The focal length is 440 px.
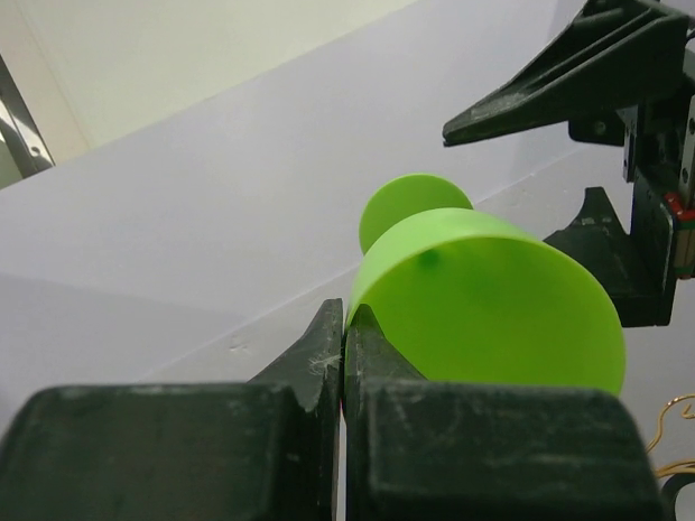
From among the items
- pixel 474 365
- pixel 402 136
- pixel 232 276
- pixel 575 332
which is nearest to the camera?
pixel 575 332

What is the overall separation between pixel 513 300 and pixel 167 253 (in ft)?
1.96

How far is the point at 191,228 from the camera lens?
0.66 m

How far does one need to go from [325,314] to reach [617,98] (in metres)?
0.13

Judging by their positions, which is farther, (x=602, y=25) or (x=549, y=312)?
(x=602, y=25)

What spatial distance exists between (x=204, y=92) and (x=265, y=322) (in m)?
0.39

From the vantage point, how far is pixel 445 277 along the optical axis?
0.562 feet

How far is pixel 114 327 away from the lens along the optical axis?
0.64 m

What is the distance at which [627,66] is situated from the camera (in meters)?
0.15

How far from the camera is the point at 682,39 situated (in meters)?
0.14

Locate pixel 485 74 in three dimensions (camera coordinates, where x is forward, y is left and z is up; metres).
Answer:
(0.721, -0.229, 0.308)

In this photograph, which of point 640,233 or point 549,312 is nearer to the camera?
point 549,312

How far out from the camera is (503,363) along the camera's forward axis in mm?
160

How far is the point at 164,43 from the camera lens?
28.81 inches

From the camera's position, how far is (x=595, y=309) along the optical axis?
0.412 feet

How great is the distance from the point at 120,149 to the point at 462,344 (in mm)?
668

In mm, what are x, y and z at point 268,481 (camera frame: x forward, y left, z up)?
(33, 6, -17)

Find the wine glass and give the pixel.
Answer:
(484, 304)
